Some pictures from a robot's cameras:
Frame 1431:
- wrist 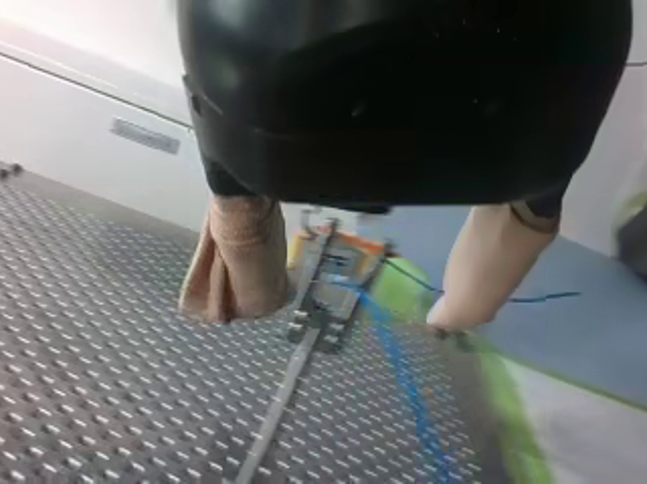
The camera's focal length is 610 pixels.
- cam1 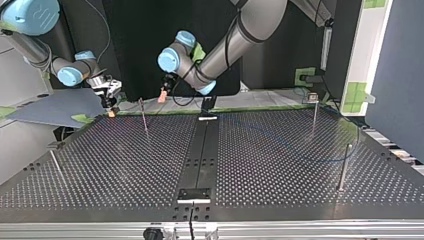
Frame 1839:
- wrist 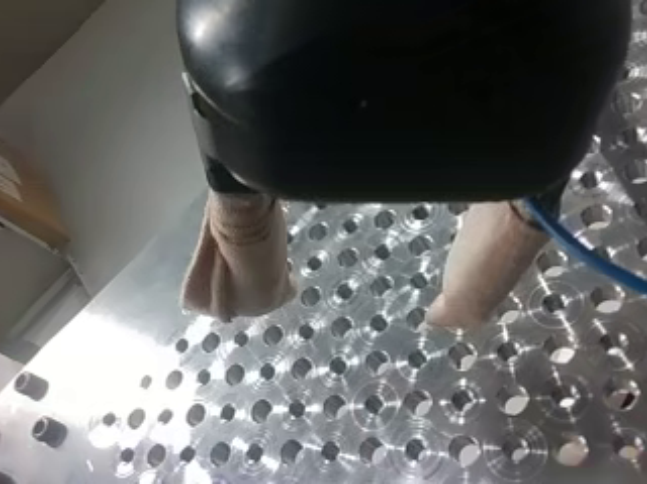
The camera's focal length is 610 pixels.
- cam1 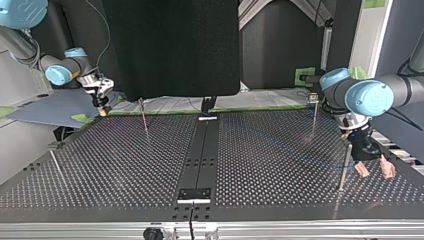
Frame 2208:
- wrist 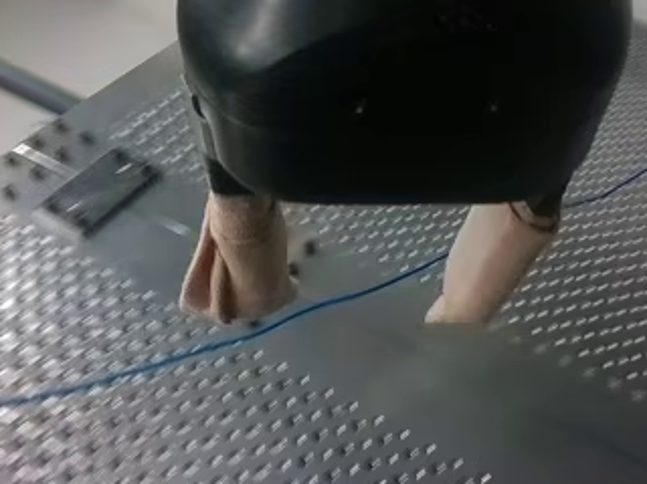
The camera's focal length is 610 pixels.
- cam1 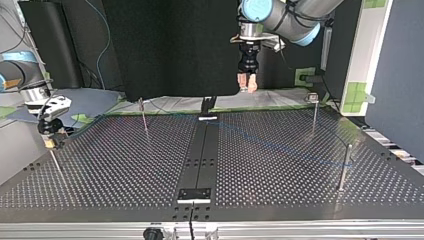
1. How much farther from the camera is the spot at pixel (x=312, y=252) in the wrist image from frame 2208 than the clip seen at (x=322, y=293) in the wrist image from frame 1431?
23.2 centimetres
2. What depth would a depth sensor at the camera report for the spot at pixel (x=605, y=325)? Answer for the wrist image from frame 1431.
about 95.7 centimetres
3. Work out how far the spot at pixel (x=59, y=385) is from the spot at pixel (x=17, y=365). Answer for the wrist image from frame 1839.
about 66.1 centimetres
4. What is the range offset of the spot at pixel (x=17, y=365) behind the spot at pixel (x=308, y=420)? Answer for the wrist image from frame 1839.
about 64.2 centimetres
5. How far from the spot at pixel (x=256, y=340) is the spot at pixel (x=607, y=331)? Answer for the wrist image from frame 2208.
about 29.1 centimetres
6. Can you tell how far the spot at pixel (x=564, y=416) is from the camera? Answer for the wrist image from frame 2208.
about 44.5 centimetres
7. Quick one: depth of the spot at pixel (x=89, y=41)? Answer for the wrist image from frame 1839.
about 206.9 centimetres
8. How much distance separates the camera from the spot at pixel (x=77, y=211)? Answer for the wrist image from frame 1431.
about 62.8 centimetres
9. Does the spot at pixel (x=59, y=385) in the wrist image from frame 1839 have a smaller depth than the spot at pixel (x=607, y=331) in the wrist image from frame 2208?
yes
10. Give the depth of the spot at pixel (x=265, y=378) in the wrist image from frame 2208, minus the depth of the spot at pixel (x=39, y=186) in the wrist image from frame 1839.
-118.3 centimetres
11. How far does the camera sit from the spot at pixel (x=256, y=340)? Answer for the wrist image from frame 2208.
about 45.6 centimetres
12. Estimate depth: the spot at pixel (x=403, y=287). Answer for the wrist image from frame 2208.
about 50.9 centimetres
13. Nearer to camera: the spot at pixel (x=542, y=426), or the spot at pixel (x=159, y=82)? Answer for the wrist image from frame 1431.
the spot at pixel (x=542, y=426)
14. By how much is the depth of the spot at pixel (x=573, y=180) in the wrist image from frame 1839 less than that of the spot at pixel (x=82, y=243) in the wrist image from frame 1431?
36.1 centimetres
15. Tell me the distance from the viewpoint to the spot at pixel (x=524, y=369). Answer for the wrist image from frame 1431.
about 70.0 centimetres
